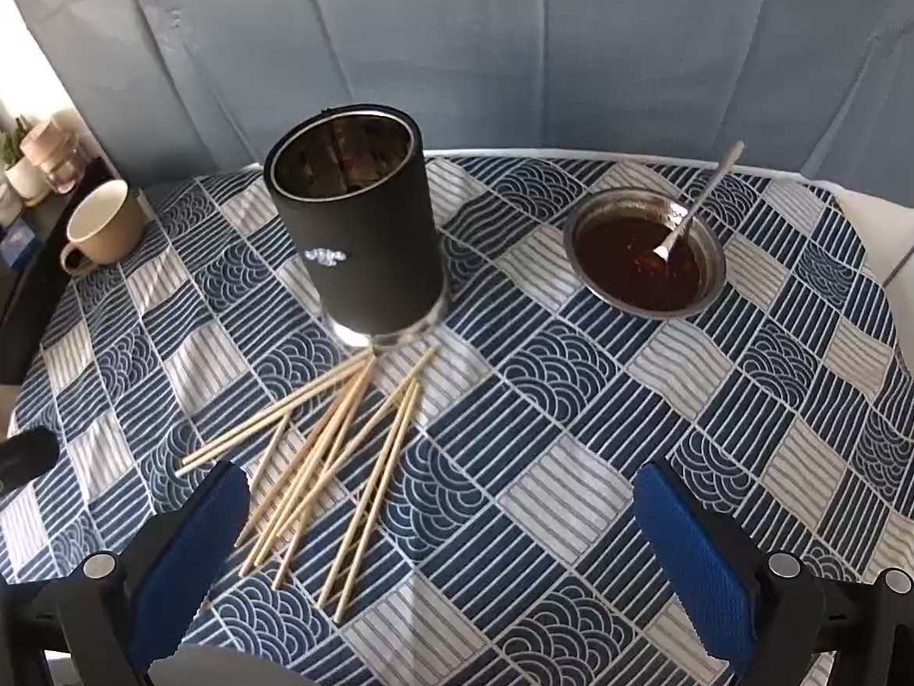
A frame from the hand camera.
1. Claim one: the beige mug sits left of the black canister. Claim two: the beige mug sits right of the black canister. Which claim is false, the second claim or the first claim?
[A] the first claim [B] the second claim
B
2. If the black canister tows the beige mug behind it, which way is the pair heading in the image, left or right?
[A] left [B] right
B
